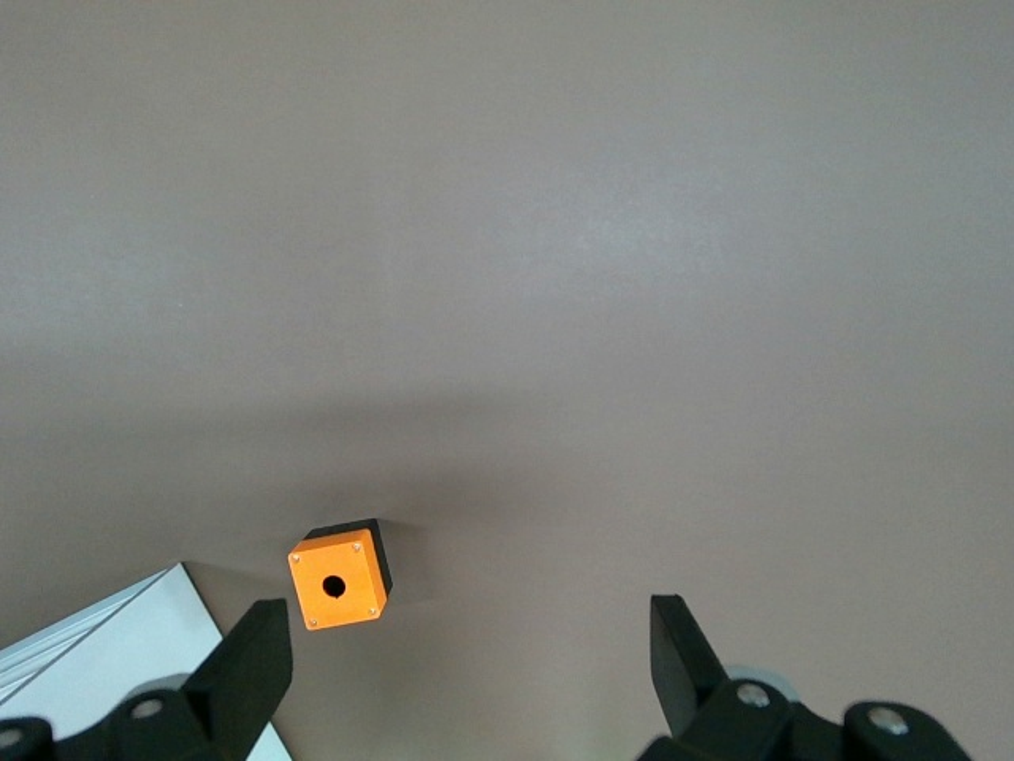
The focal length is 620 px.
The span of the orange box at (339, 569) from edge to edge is 9 cm.
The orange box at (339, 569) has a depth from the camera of 56 cm.
